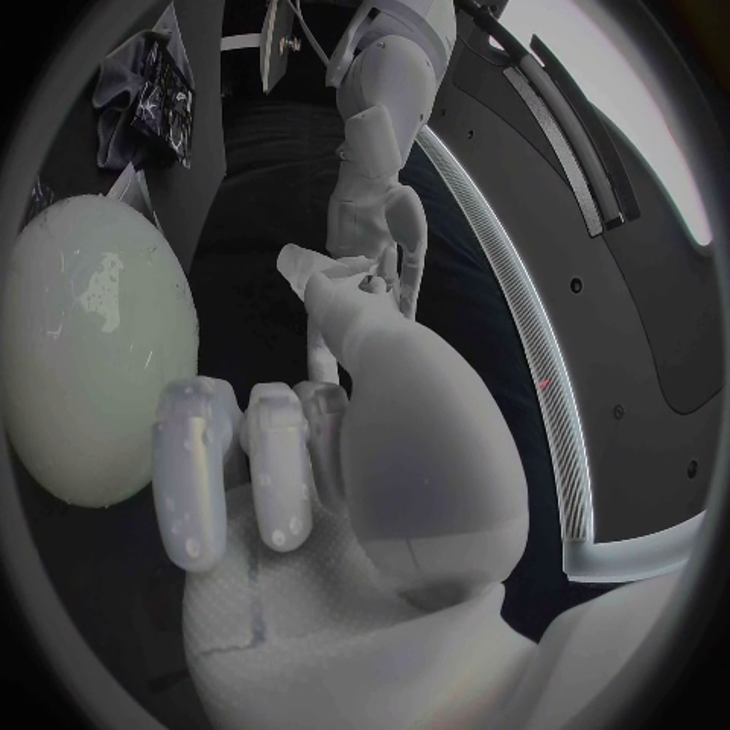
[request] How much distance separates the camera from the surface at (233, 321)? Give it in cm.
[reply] Approximately 60.0 cm
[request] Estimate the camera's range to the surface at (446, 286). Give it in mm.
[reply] Approximately 937 mm
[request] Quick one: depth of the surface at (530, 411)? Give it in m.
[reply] Approximately 0.814 m
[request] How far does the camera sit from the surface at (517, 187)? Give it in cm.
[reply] Approximately 97.5 cm
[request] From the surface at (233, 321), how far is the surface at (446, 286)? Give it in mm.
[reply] Approximately 937 mm
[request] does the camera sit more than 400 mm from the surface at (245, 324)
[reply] Yes
